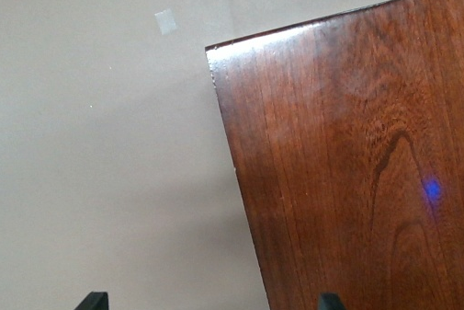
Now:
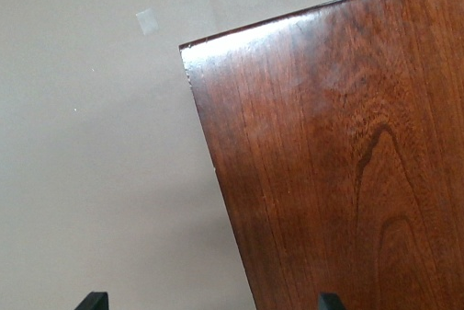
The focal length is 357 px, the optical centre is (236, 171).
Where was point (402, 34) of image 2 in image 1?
[424, 43]
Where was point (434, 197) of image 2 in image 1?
[448, 203]
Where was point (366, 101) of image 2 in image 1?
[385, 107]
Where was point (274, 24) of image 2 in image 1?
[298, 29]
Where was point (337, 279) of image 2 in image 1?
[350, 280]
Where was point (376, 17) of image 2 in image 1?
[398, 26]
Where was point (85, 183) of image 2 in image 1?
[98, 179]
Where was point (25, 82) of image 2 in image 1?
[43, 77]
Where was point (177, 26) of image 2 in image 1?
[195, 27]
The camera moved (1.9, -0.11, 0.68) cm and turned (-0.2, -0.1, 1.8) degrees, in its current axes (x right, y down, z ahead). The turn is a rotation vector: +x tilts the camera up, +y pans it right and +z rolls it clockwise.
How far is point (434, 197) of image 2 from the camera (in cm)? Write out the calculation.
Match in image 1: (448, 203)
Lens distortion: small
With the camera's turn undone = (448, 203) rotated by (0.2, 0.1, -1.8) degrees = (450, 195)
Shift in x = 450 − 434 = 16 px
Pixels from centre = 450 − 236 = 214 px
Depth = (focal length × move right − pixels from centre × move ahead) / shift = (357 × 1.9 − 214 × 0.68) / 16 = (678.3 − 145.52) / 16 = 532.78 / 16 = 33.3 cm
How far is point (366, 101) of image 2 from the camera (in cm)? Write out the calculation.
Match in image 1: (385, 107)
Lens distortion: small
With the camera's turn undone = (385, 107) rotated by (0.2, 0.1, -1.8) degrees = (384, 101)
Shift in x = 384 − 366 = 18 px
Pixels from centre = 384 − 236 = 148 px
Depth = (focal length × move right − pixels from centre × move ahead) / shift = (357 × 1.9 − 148 × 0.68) / 18 = (678.3 − 100.64) / 18 = 577.66 / 18 = 32.1 cm
